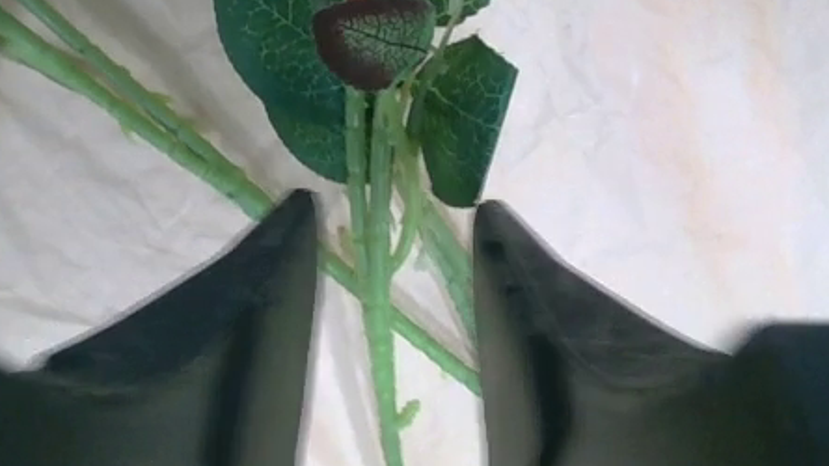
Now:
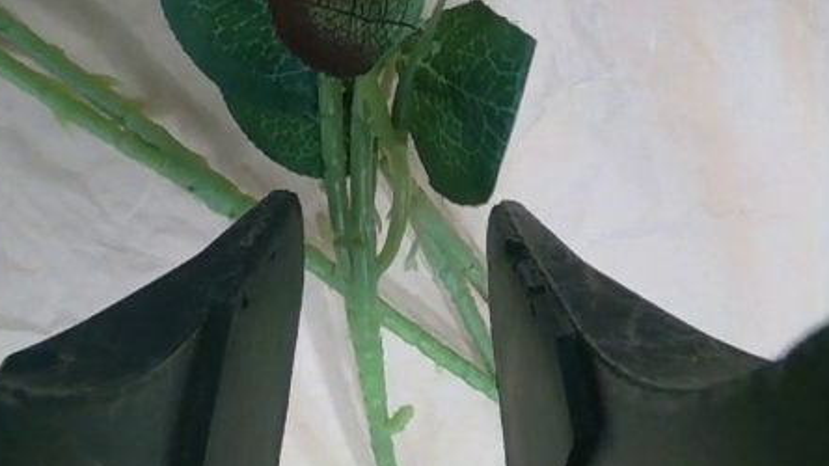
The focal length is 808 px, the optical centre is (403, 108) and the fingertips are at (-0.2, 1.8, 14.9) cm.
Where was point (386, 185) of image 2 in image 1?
[399, 196]
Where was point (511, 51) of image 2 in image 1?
[496, 76]
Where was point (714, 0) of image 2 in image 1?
[689, 43]
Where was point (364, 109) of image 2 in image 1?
[383, 120]
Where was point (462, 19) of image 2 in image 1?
[463, 51]
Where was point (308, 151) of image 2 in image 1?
[334, 159]
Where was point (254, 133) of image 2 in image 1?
[289, 141]
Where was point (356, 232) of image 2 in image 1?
[372, 231]
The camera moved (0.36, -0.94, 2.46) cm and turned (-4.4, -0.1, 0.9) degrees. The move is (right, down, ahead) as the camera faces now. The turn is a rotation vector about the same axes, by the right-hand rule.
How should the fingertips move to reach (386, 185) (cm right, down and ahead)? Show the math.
Same point in image 1: (399, 196)
Lens distortion: small
Without the rotation = (399, 196) rotated by (4.4, 0.1, -0.9) degrees = (401, 134)
Parallax in y = 134 − 185 = -51 px
Pixels from centre = 134 − 108 = 26 px
Depth = (focal length × move down − pixels from centre × move ahead) ÷ parallax = (808 × (-0.94) − 26 × 2.46) ÷ (-51) = (-759.52 − 63.96) ÷ (-51) = -823.48 ÷ (-51) = 16.1 cm
Right of the camera = (x − centre x) × depth ÷ focal length = (386 − 403) × 16.1 ÷ 808 = -0.3 cm
Down from the camera = (y − centre y) × depth ÷ focal length = (185 − 108) × 16.1 ÷ 808 = 1.5 cm
Offset = (right, down, depth) − fingertips = (-0.3, 1.5, 16.1) − (-0.2, 1.8, 14.9) = (-0.1, -0.3, 1.2) cm
If I closed now, would that point be between the fingertips? maybe
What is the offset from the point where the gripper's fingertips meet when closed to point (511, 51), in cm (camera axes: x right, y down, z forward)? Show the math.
Same point in image 1: (496, 76)
Lens distortion: small
Without the rotation = (496, 76) rotated by (4.4, 0.1, -0.9) degrees = (497, 12)
Parallax in y = 12 − 51 = -39 px
Pixels from centre = 12 − 108 = -96 px
Depth = (focal length × move down − pixels from centre × move ahead) ÷ parallax = (808 × (-0.94) − (-96) × 2.46) ÷ (-39) = (-759.52 − (-236.16)) ÷ (-39) = -523.36 ÷ (-39) = 13.4 cm
Right of the camera = (x − centre x) × depth ÷ focal length = (511 − 403) × 13.4 ÷ 808 = 1.8 cm
Down from the camera = (y − centre y) × depth ÷ focal length = (51 − 108) × 13.4 ÷ 808 = -0.9 cm
Offset = (right, down, depth) − fingertips = (1.8, -0.9, 13.4) − (-0.2, 1.8, 14.9) = (2.0, -2.7, -1.5) cm
If I closed now, would that point be between the fingertips? no
